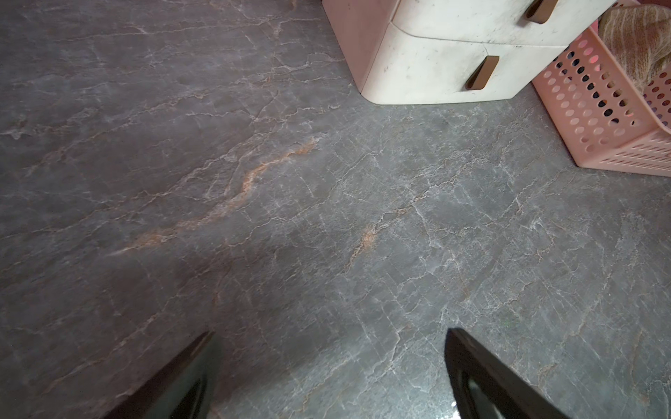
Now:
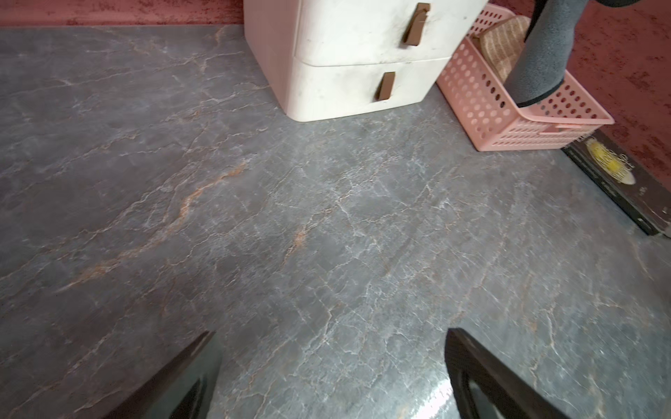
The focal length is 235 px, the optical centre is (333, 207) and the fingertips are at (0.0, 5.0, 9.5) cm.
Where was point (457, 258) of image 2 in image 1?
[550, 294]
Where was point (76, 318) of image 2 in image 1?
[127, 288]
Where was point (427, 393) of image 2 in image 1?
out of view
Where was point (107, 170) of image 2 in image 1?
[172, 129]
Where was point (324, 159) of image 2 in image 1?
[400, 150]
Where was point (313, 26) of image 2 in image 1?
out of view
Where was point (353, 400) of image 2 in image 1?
out of view
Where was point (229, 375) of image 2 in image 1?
[282, 388]
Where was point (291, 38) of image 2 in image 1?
[390, 1]
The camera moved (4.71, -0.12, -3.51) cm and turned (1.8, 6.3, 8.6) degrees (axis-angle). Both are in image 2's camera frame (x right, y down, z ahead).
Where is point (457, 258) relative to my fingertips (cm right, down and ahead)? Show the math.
Same point in image 1: (550, 294)
Lens distortion: small
Without the rotation = (550, 294) rotated by (-1.8, -6.3, -8.6) degrees = (518, 265)
Shift in x = 518 - 457 = 61 px
Pixels from centre = 518 - 333 = 185 px
Depth = (focal length * move right - pixels from centre * move ahead) / shift = (235 * 4.71 - 185 * (-3.51)) / 61 = (1106.85 - (-649.35)) / 61 = 1756.2 / 61 = 28.8 cm
Right of the camera ≈ 15.2 cm
Down from the camera ≈ 5.8 cm
Offset = (right, down, depth) - fingertips = (15.2, 5.8, 28.8) - (0.0, 5.0, 9.5) = (15.2, 0.8, 19.3) cm
Is that point where the fingertips would close? no
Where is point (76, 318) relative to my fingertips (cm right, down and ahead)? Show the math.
Same point in image 1: (127, 288)
Lens distortion: small, but non-square pixels can throw off triangulation
Depth by eye ≈ 17.0 cm
Right of the camera ≈ -18.7 cm
Down from the camera ≈ 7.5 cm
Offset = (right, down, depth) - fingertips = (-18.7, 7.5, 17.0) - (0.0, 5.0, 9.5) = (-18.7, 2.5, 7.5) cm
Is that point where the fingertips would close? no
